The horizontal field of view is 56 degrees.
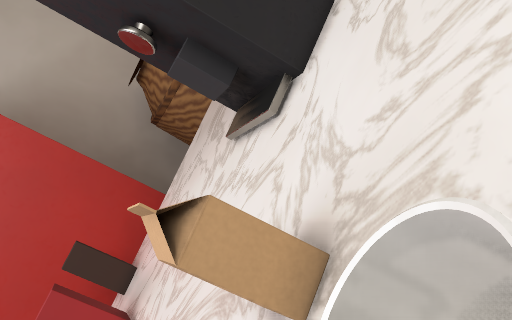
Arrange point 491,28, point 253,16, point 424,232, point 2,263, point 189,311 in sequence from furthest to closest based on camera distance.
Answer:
point 2,263
point 253,16
point 189,311
point 491,28
point 424,232

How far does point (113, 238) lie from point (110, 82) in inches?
42.23

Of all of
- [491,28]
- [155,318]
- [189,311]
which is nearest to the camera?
[491,28]

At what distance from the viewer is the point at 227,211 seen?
37.4cm

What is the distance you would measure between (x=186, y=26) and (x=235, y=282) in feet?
1.68

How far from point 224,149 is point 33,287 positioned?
2.968ft

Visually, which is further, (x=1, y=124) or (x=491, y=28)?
(x=1, y=124)

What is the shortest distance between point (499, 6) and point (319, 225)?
230mm

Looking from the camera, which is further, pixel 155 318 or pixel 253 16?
pixel 155 318

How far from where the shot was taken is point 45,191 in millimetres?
1565

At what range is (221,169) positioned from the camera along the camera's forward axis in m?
0.96

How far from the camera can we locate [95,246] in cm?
159.5

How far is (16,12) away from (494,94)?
2490 mm

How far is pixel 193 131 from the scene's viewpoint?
203.1 centimetres

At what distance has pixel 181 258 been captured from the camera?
357 millimetres

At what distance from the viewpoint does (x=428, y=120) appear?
36.5 centimetres

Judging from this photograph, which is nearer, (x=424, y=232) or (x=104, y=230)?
(x=424, y=232)

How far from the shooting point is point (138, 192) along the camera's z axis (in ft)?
5.47

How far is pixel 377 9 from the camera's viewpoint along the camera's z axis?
23.09 inches

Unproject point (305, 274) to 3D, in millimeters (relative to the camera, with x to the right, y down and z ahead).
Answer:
(40, 93, 389)

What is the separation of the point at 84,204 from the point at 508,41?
149.5 cm

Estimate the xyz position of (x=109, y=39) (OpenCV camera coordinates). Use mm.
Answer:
(-288, -237, 943)

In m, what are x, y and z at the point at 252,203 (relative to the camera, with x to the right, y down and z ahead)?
(-0.005, 0.060, 0.664)
